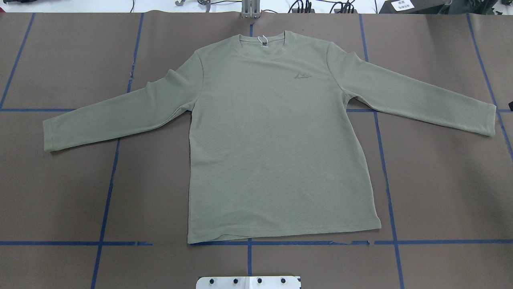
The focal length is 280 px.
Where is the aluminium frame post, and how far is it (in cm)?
(250, 9), 99.2 cm
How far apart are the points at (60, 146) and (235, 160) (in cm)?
52.6
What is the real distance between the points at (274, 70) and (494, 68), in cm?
76.5
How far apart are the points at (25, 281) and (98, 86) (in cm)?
58.6
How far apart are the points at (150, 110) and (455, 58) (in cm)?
105.3
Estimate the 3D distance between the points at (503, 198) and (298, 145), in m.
0.606
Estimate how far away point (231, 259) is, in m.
0.739
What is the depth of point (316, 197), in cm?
79.8
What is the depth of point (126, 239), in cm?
75.9
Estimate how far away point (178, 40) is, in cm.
98.7
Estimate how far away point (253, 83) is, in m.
0.934
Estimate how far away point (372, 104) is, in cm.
90.2
